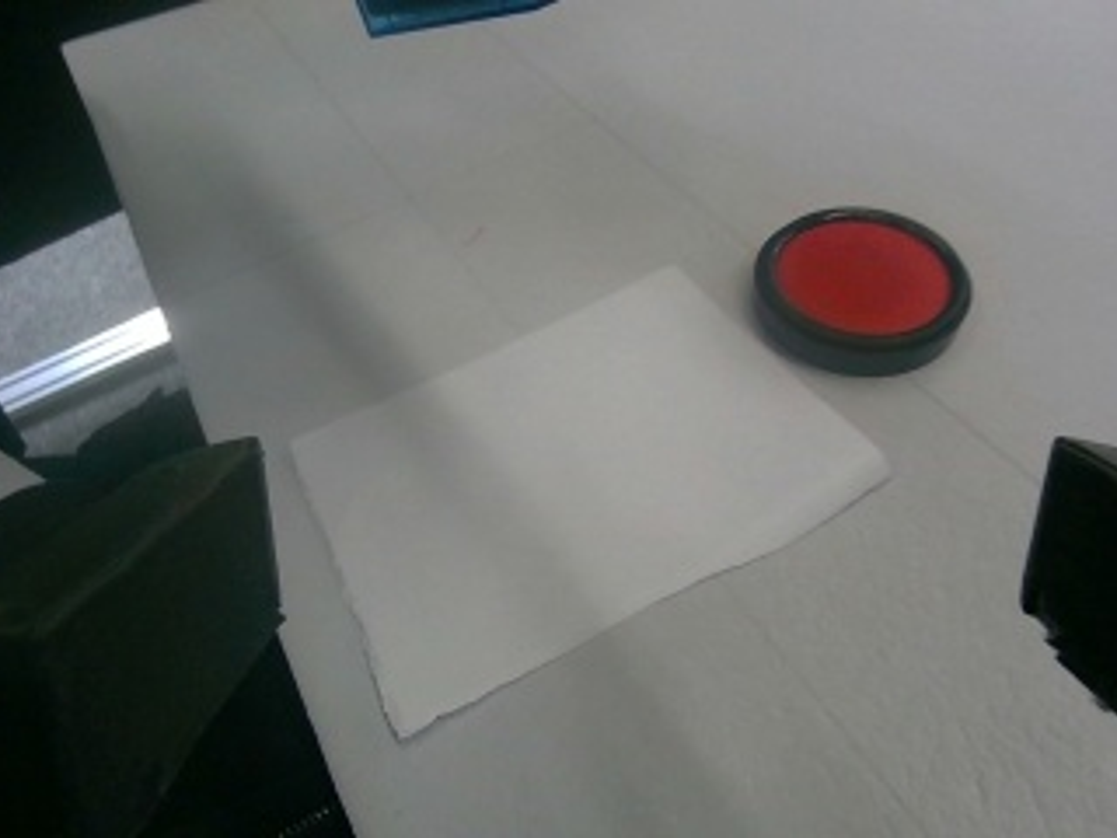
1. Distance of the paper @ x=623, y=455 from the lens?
Relative to the camera, the paper @ x=623, y=455 sits at a depth of 23.0 centimetres.
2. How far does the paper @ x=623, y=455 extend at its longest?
Lengthwise, the paper @ x=623, y=455 comes in at around 14.9 centimetres.
